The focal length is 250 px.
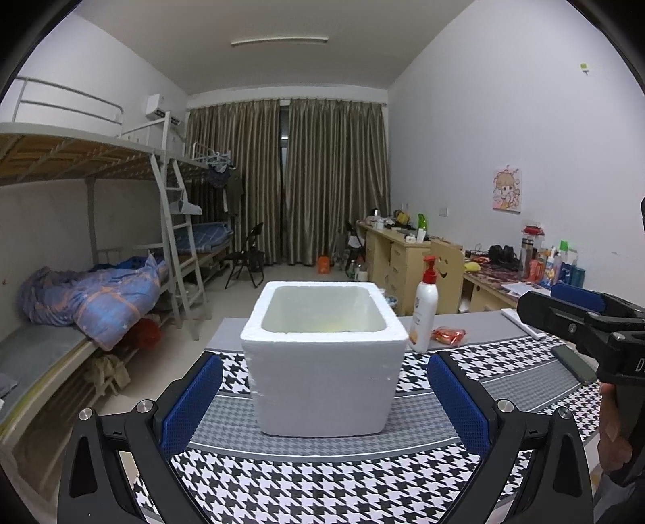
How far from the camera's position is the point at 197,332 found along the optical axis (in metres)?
1.88

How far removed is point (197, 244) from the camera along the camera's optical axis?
2.85 m

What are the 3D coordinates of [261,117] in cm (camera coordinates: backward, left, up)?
(-321.9, 99.6, 256.8)

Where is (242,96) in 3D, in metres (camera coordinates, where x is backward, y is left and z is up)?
(-3.060, 1.343, 2.999)

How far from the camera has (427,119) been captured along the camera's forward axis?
7.354 ft

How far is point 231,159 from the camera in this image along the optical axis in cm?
338.0

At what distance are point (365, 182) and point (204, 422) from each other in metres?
3.93

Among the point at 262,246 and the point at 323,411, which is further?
the point at 262,246

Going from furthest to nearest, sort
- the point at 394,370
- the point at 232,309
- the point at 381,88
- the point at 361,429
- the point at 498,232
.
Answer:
the point at 381,88 → the point at 232,309 → the point at 498,232 → the point at 361,429 → the point at 394,370

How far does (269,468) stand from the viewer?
23.3 cm

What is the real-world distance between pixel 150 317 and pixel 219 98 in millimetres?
3593

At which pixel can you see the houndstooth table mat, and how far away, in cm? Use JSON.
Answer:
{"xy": [323, 480], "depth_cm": 22.2}

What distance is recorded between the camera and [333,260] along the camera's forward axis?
12.610ft

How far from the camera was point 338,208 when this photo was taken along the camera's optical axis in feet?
12.44

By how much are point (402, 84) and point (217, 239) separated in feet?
11.56

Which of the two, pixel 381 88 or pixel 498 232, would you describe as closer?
pixel 498 232

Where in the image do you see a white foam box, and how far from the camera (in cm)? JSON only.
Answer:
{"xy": [323, 359], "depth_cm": 24.2}

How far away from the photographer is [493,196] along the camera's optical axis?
145.9cm

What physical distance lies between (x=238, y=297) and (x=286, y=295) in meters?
2.45
